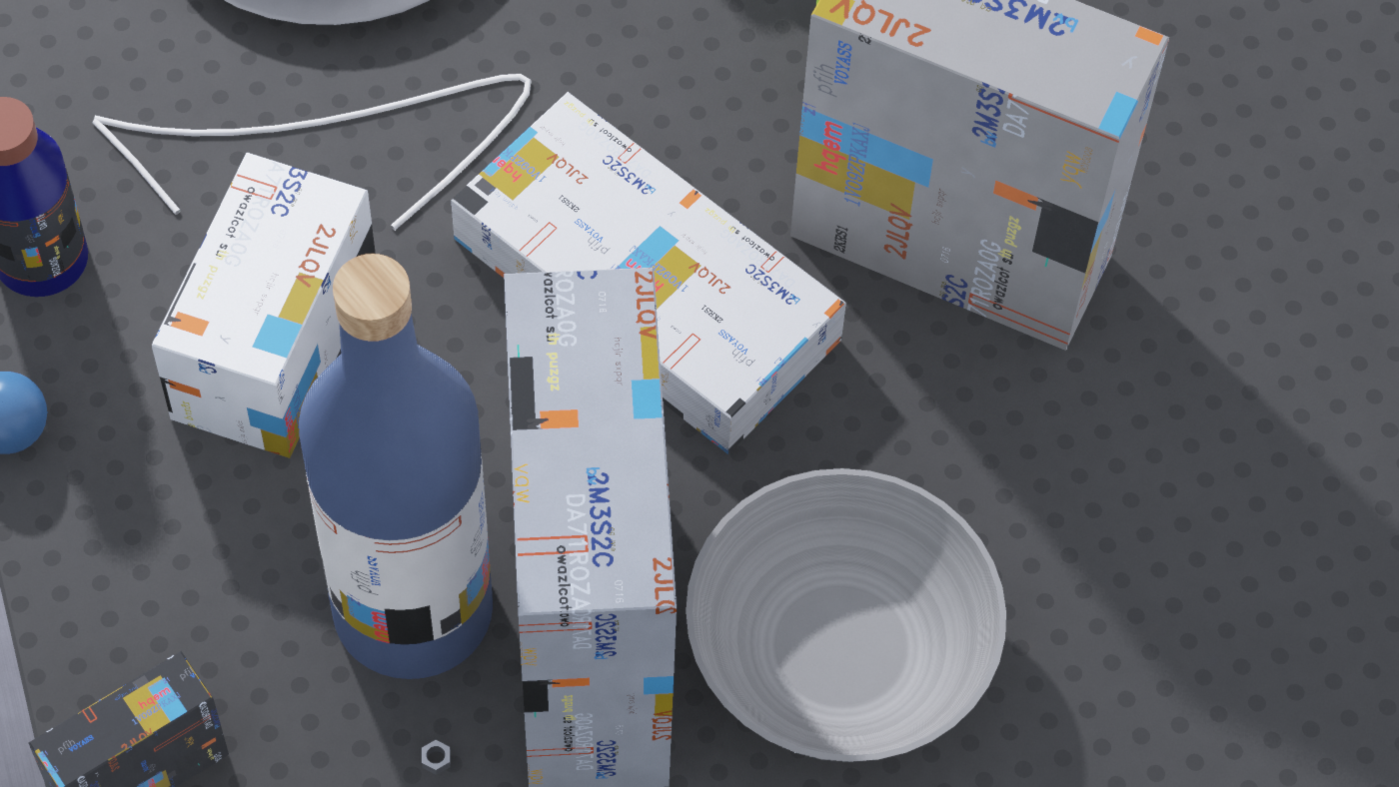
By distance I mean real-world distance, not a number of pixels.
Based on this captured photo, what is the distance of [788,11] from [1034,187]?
0.252 metres

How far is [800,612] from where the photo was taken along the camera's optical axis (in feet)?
5.046

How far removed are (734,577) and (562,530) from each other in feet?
0.679

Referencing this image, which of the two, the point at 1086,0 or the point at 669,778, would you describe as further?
the point at 1086,0

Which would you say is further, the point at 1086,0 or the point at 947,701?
the point at 1086,0

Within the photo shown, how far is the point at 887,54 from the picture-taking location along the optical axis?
1.468 m

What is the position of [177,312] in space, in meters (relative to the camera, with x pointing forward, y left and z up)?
(1.525, 0.245, 0.038)

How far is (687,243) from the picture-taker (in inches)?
62.68

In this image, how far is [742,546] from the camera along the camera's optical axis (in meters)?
1.530

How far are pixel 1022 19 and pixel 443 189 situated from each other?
33.6 centimetres

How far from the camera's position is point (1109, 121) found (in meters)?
1.445

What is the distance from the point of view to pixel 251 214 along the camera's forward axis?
1.551 m

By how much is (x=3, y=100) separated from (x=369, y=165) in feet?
0.677

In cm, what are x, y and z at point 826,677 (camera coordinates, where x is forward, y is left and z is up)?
(152.3, -6.0, -13.3)

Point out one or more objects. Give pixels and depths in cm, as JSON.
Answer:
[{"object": "bottle", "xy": [396, 484], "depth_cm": 135.2}, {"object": "box", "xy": [261, 304], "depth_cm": 152.8}]

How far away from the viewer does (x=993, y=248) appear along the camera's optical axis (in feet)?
5.130

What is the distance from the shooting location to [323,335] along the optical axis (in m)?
1.563
